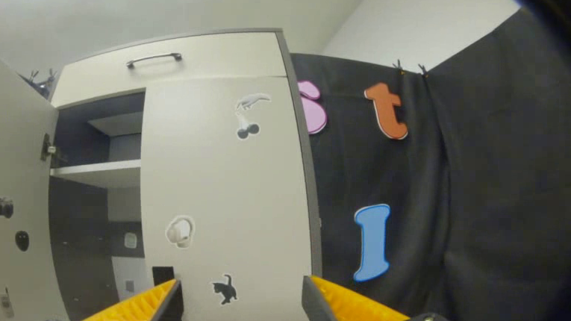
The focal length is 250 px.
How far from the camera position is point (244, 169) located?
14.32 inches

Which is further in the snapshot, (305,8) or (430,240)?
(305,8)

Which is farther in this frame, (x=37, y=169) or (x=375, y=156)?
(x=375, y=156)

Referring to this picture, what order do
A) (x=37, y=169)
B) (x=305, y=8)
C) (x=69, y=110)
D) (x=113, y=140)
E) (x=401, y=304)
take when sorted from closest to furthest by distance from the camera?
1. (x=37, y=169)
2. (x=69, y=110)
3. (x=113, y=140)
4. (x=401, y=304)
5. (x=305, y=8)

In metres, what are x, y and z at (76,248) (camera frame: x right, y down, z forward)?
(-0.415, 0.199, 0.307)

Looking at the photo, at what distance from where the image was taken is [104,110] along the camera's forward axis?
1.200 ft

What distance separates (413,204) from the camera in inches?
31.91

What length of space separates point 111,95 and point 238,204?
1.068ft

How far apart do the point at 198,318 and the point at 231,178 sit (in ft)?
0.901

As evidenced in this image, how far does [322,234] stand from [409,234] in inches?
14.45

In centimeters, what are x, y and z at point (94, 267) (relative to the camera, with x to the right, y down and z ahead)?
(-42.5, 27.5, 35.5)

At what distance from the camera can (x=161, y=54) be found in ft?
1.216

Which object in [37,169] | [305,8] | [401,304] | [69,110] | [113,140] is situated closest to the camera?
[37,169]

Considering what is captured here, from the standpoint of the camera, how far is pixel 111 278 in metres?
0.418

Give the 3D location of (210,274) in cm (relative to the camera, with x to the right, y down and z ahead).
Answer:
(-11.0, 20.0, 31.2)

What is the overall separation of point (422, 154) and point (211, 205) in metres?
0.846

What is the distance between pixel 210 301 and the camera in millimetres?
300

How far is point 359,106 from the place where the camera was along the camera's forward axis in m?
0.849

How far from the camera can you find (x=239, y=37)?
0.432 m

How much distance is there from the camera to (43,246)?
20.3 centimetres

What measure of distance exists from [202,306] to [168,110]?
38.1 centimetres

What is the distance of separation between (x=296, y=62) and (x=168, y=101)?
620 mm

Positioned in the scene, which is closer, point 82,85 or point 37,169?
point 37,169
